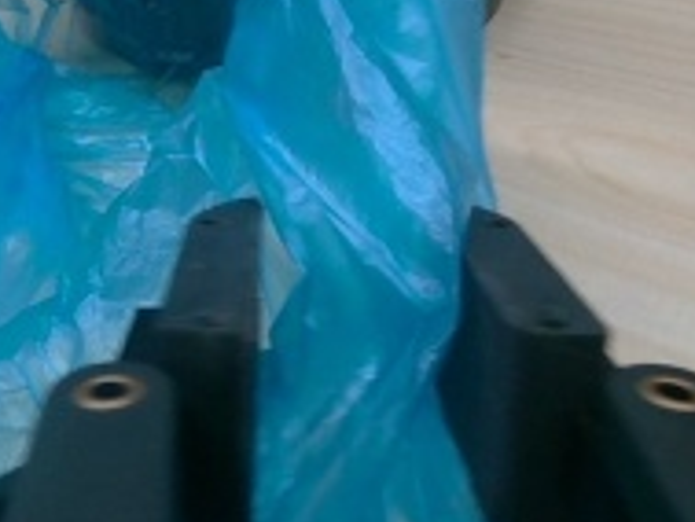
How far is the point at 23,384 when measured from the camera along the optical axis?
0.562 feet

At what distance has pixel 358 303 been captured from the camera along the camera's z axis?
0.315 ft

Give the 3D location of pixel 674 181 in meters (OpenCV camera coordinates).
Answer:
(0.095, -0.024, 0.242)

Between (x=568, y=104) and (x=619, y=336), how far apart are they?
0.329ft

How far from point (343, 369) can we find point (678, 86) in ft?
0.748

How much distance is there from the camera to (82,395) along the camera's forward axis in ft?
0.224

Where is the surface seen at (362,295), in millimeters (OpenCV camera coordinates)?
(1, 4, 96)

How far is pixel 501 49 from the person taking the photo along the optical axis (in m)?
0.300

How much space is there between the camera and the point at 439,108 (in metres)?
0.106

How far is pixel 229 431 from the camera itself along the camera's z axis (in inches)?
2.93

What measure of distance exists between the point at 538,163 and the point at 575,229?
3.1 cm

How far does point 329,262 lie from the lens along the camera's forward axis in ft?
0.320

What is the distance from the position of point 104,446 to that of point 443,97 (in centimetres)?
6.6

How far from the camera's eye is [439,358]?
0.309 feet

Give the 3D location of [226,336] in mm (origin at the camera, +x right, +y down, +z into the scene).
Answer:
(-11, 7, 73)

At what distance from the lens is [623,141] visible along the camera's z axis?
0.257 meters
